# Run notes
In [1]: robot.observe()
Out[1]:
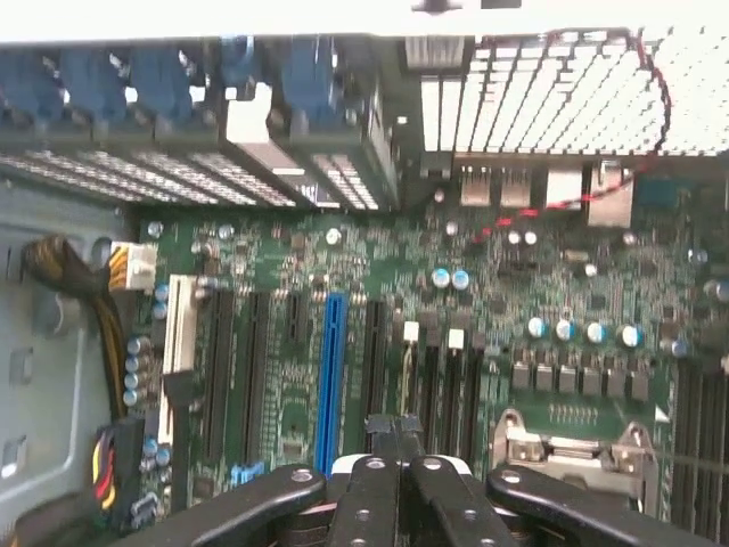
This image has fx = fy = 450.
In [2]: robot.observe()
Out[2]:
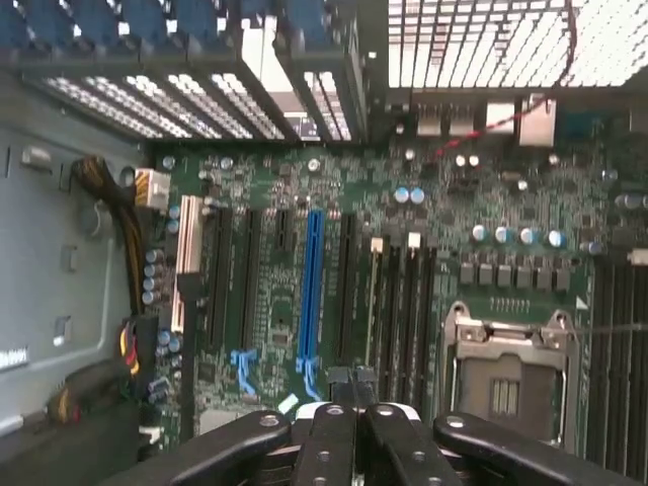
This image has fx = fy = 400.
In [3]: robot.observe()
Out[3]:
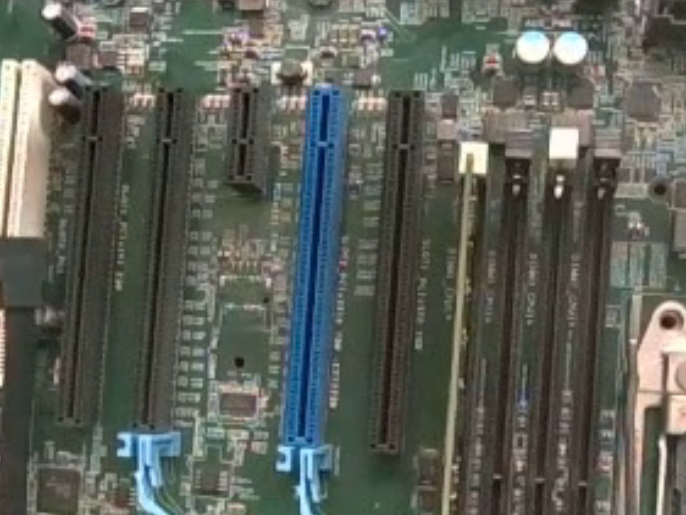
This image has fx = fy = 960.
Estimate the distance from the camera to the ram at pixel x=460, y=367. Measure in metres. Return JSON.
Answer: {"answer_m": 0.238}
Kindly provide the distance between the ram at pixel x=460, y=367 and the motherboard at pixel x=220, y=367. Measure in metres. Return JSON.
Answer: {"answer_m": 0.062}
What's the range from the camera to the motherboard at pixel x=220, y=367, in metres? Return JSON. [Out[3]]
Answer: {"answer_m": 0.250}
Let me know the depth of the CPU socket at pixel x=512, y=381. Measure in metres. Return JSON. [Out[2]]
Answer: {"answer_m": 0.224}
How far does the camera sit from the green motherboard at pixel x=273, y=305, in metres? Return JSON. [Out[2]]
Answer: {"answer_m": 0.253}
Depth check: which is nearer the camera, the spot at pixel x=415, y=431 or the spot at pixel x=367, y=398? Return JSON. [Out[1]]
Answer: {"answer": "spot at pixel x=415, y=431"}
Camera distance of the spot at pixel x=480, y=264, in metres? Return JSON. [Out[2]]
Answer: {"answer_m": 0.231}
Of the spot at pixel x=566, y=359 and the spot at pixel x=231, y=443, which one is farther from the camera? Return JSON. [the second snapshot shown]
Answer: {"answer": "spot at pixel x=566, y=359"}
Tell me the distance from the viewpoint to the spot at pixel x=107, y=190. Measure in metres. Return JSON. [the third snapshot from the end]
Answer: {"answer_m": 0.212}
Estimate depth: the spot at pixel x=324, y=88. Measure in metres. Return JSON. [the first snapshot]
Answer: {"answer_m": 0.109}
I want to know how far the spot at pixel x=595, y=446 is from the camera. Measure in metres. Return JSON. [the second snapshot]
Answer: {"answer_m": 0.217}
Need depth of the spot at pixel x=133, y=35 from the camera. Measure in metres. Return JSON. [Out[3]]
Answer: {"answer_m": 0.267}
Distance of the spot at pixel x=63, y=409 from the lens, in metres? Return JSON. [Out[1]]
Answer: {"answer_m": 0.212}
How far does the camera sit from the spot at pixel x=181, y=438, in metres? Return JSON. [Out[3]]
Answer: {"answer_m": 0.249}
